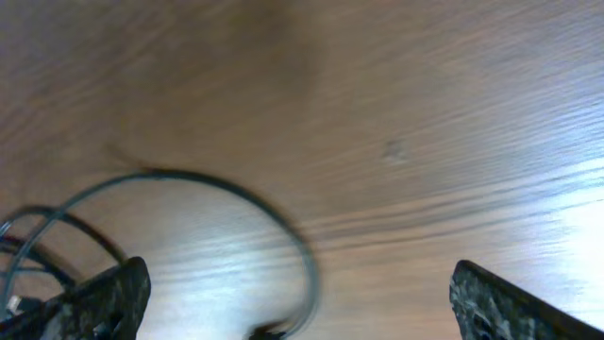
Tell me how far into the scene the spot at (583, 224) sits, measured from the camera. A rough figure will do.
Answer: 16 centimetres
Which of the two, the spot at (581, 146) or the spot at (576, 257), is further from the camera?
Answer: the spot at (576, 257)
quick check: the spot at (371, 152) or the spot at (36, 110) closer to cam?
Answer: the spot at (371, 152)
the spot at (88, 271) further than 61 centimetres from cam
Answer yes or no.
Answer: no
Please tell me the depth of the spot at (38, 223) as seen from the camera. A rough figure will do.
Answer: 32 centimetres
Can you estimate how far the spot at (371, 152) is from the spot at (38, 223)? A rough figure will do.
Answer: 35 centimetres
